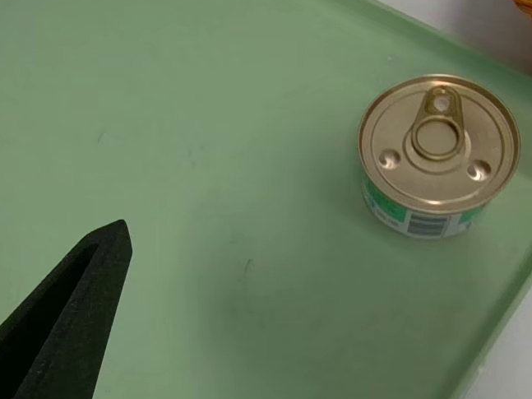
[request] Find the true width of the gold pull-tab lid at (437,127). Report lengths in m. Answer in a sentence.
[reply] The real-world width of the gold pull-tab lid at (437,127) is close to 0.020 metres.
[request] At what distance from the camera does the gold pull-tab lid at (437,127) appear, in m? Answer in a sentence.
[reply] The camera sees the gold pull-tab lid at (437,127) at a depth of 0.224 metres.
